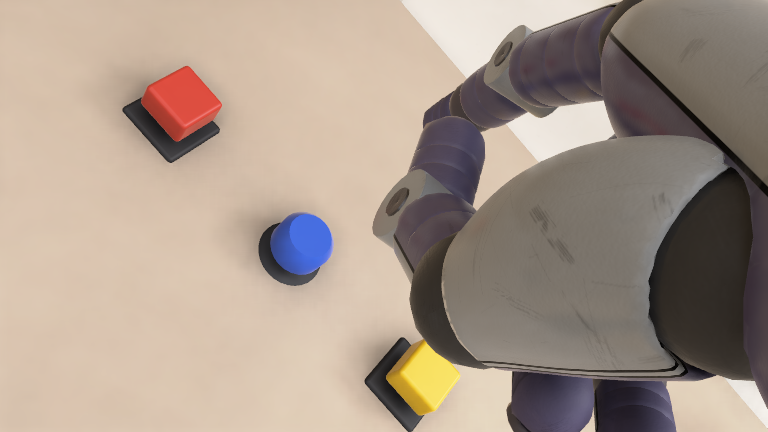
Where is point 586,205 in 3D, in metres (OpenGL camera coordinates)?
(0.025, 0.001, -0.086)

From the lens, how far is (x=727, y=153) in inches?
3.18

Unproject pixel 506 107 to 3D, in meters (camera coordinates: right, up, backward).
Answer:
(0.032, 0.028, -0.185)

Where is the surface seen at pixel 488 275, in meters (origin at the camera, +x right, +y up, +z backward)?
(0.015, -0.008, -0.101)

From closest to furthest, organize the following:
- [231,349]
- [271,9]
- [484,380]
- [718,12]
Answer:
[718,12] → [231,349] → [484,380] → [271,9]

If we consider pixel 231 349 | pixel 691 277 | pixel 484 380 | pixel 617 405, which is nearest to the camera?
pixel 691 277

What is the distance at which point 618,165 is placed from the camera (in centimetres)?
8.6

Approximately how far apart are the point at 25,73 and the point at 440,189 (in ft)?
0.711

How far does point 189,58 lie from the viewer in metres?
0.336

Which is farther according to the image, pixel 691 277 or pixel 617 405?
pixel 617 405

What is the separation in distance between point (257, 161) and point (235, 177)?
15mm

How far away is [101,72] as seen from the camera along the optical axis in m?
0.309

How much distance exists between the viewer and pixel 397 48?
0.414m

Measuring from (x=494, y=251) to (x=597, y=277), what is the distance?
1.8 cm

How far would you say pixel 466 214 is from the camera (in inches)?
5.49

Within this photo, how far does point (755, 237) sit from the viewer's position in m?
0.071

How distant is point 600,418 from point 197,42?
0.275 meters

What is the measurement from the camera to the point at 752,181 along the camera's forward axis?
75mm

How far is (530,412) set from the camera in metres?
0.129

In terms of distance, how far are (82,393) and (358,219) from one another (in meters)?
0.149

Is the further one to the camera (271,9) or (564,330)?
(271,9)

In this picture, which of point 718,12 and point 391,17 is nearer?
point 718,12

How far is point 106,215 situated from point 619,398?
0.723 ft
